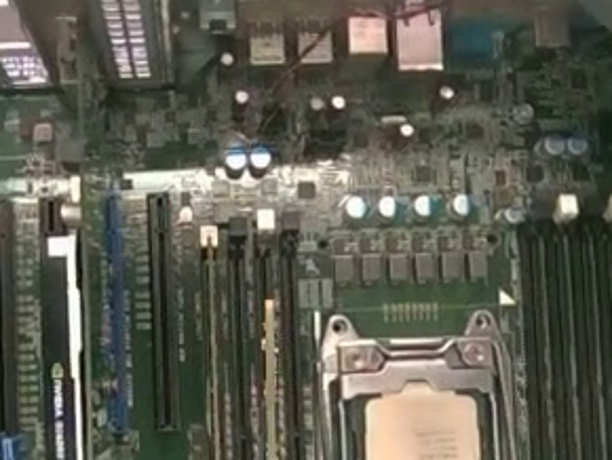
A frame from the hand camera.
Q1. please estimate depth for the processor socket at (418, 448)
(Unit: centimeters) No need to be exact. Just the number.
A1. 31

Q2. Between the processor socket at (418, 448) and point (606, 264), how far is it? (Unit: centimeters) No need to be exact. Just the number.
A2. 10

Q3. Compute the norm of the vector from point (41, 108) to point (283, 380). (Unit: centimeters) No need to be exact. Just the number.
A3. 14

